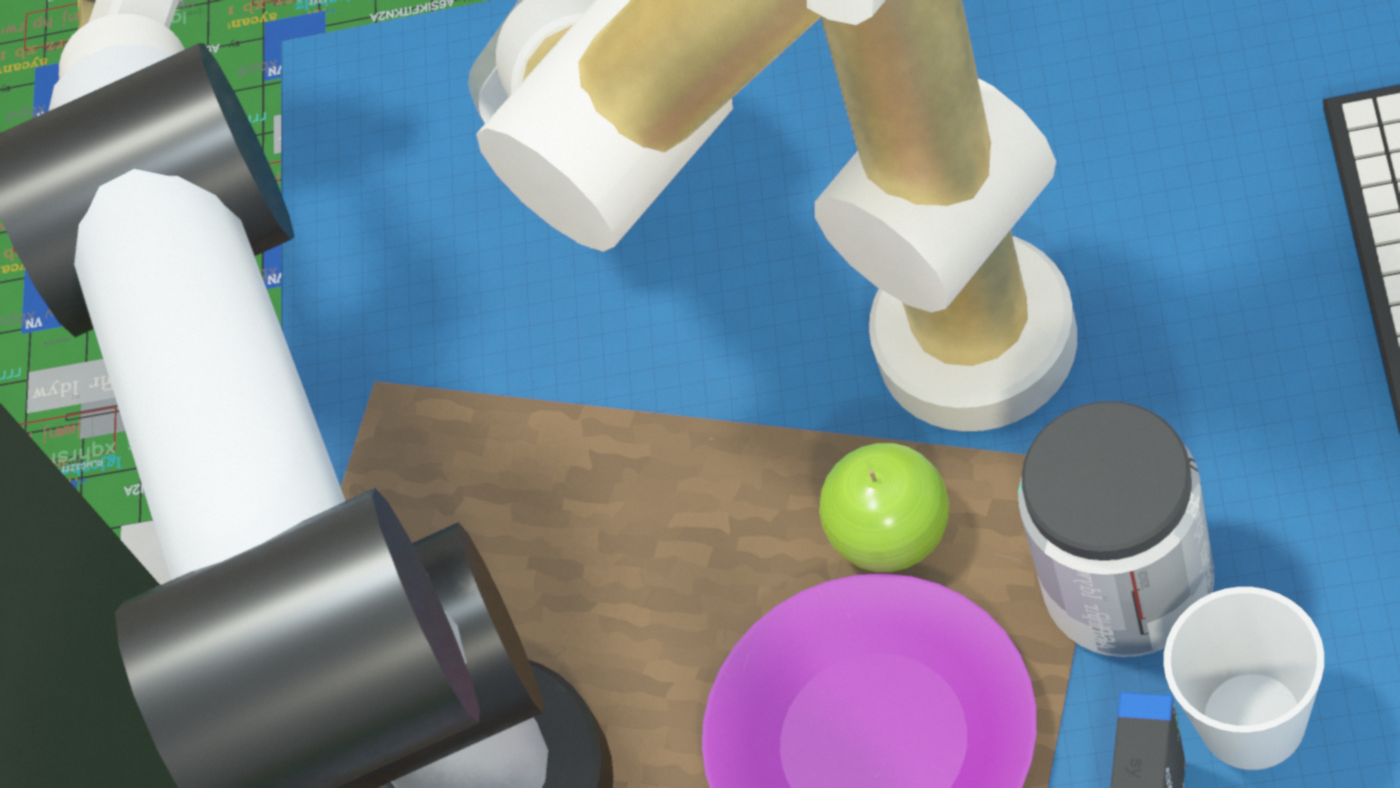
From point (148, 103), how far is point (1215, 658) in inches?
23.34

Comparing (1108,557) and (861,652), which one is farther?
(861,652)

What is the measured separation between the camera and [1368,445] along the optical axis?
5.065 feet

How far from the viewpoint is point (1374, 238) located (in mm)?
1583

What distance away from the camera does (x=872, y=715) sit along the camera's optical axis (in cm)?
152.5

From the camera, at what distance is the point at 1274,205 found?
1.626 metres

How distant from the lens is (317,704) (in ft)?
3.605

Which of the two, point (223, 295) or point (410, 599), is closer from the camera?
point (410, 599)

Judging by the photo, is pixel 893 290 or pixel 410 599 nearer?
pixel 410 599

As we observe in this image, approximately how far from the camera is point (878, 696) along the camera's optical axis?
152.9 centimetres

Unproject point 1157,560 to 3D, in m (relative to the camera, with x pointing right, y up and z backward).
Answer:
(0.221, -0.081, -1.421)

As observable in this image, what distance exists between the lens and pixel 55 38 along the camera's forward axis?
2957 millimetres

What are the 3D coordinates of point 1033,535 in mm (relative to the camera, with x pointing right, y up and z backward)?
(164, -69, -1440)

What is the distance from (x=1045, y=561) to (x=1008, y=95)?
359 mm

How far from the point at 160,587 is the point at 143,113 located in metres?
0.260

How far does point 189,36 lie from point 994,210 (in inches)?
63.91

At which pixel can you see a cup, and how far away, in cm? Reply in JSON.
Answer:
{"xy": [1246, 674], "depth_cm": 149.3}

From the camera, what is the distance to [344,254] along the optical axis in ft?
5.734
